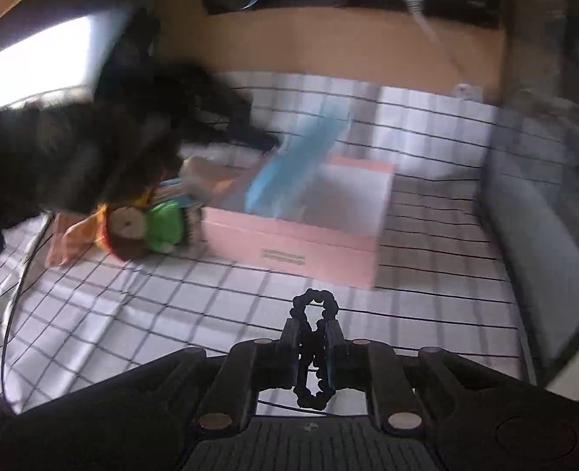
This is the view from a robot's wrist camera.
Q: am i right that the spot at pixel (187, 253) is further from camera than the spot at pixel (210, 67)
a) Yes
b) No
A: b
Q: Which is farther away in this picture, the spot at pixel (547, 275) or the spot at pixel (379, 23)?
a) the spot at pixel (379, 23)
b) the spot at pixel (547, 275)
A: a
Q: Which lies at a shorter distance from the camera: the spot at pixel (246, 156) or the spot at pixel (514, 350)?
a) the spot at pixel (514, 350)
b) the spot at pixel (246, 156)
A: a
Q: Could you estimate how far the spot at pixel (264, 267) is from the camera?
a) 0.359 metres
b) 0.706 metres
c) 0.182 metres
d) 1.391 metres
A: a
Q: I'd like to know the distance between the spot at pixel (187, 253) and the spot at pixel (210, 67).
a) 0.079 metres
b) 0.037 metres
c) 0.170 metres
d) 0.365 metres
A: d
